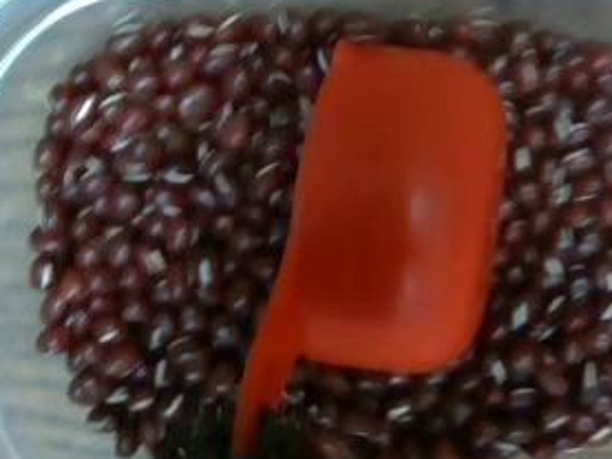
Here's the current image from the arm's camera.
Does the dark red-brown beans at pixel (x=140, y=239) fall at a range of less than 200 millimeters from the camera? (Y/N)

Y

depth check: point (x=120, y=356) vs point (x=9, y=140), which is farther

point (x=9, y=140)

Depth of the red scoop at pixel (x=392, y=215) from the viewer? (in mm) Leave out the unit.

133

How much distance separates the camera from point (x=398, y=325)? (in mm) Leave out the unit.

134

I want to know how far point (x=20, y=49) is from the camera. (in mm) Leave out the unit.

172

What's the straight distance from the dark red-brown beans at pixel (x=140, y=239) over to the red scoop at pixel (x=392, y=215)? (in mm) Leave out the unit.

55

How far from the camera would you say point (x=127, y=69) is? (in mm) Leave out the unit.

152

